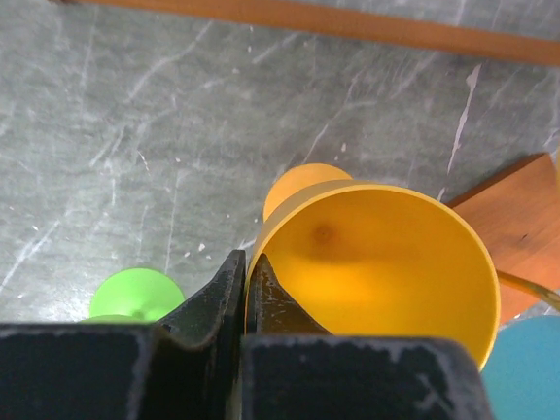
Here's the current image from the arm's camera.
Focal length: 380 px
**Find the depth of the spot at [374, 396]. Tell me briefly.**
Depth: 33 mm.

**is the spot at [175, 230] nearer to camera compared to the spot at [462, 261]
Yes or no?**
no

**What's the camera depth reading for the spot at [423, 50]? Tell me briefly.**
332 mm or so.

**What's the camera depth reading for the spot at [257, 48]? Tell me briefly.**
Estimated at 304 mm.

